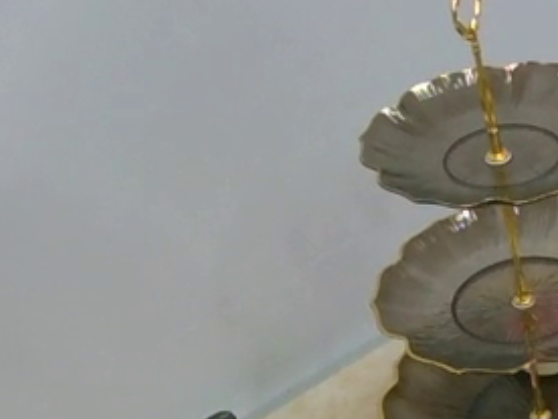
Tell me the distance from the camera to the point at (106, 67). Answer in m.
I'd estimate 0.659 meters.
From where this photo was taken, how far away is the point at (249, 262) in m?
0.752 meters or so.
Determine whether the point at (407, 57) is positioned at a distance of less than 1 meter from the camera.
yep
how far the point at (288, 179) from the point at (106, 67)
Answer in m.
Approximately 0.166 meters.
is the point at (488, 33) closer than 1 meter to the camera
yep
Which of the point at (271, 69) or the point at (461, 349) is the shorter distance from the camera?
It's the point at (461, 349).
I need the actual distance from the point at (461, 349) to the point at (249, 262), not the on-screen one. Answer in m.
roughly 0.247 meters
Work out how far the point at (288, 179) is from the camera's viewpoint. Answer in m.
Depth: 0.746 meters.
